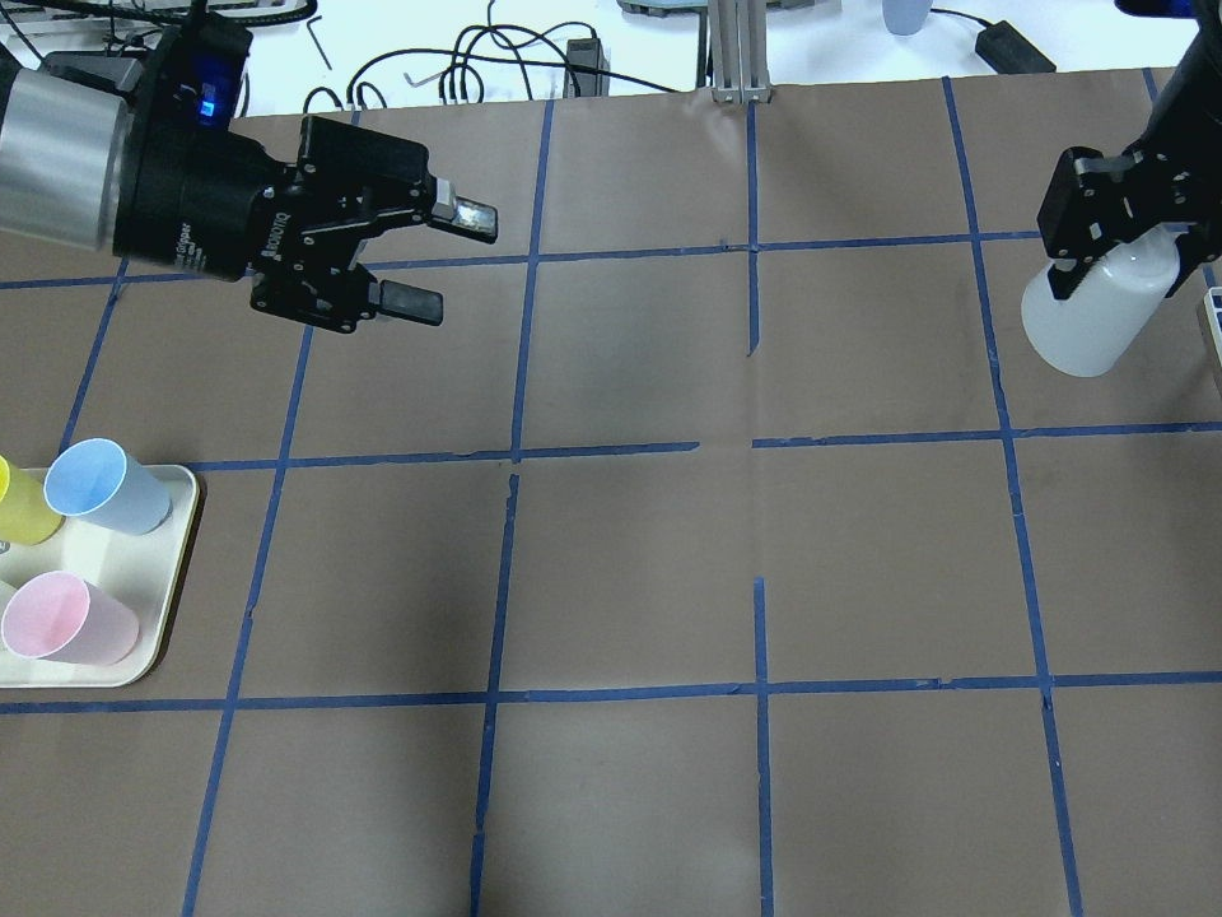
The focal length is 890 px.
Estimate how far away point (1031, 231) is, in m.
0.97
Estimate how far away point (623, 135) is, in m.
1.05
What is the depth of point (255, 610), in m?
0.84
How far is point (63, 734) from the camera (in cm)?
80.2
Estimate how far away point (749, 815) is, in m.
0.74
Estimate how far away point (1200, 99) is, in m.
0.40
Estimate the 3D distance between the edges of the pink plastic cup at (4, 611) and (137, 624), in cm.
10.0
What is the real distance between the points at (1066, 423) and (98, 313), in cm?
105.2
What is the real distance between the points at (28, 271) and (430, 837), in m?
0.83
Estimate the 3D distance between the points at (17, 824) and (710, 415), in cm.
71.1
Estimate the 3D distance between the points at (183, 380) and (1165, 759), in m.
1.03
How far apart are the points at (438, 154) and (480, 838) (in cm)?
76.0
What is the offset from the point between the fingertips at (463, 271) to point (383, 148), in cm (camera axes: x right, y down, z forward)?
-1.4, -4.4, -8.5
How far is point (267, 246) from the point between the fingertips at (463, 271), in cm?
10.4
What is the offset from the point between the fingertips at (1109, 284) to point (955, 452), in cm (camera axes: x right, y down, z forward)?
-1.8, 10.2, 31.7
